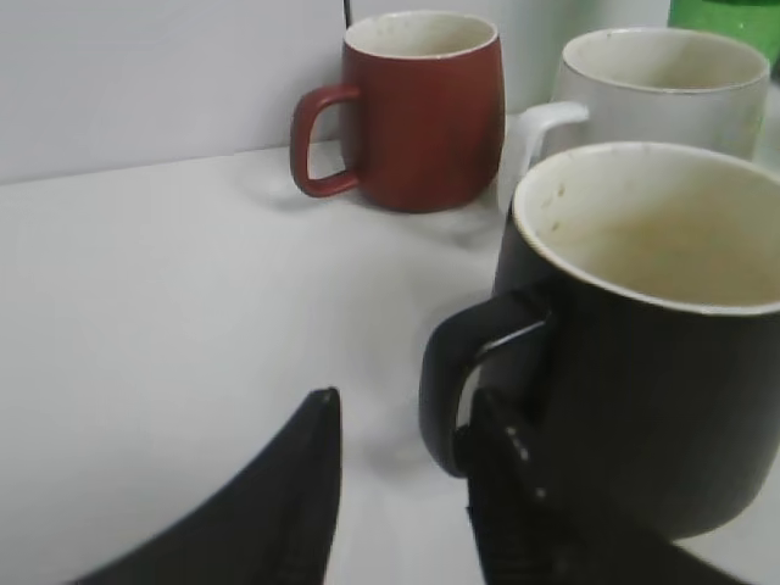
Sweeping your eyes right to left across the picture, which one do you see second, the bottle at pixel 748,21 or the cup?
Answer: The cup.
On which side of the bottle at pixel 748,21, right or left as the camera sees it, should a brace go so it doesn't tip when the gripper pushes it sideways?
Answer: Right.
